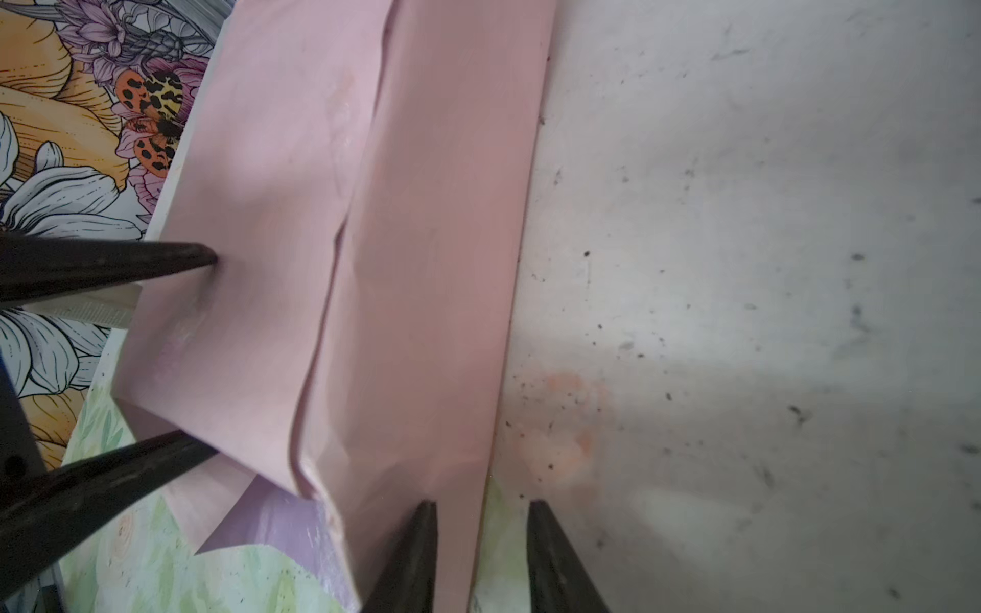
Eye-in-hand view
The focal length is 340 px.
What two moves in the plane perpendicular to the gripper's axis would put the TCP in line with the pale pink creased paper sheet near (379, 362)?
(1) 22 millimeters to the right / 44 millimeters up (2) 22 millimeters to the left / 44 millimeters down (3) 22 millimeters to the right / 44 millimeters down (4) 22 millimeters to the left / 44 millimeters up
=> (4)
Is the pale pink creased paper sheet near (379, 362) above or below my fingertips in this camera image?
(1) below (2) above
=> (2)
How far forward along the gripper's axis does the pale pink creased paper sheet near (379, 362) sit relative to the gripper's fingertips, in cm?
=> 0.6 centimeters
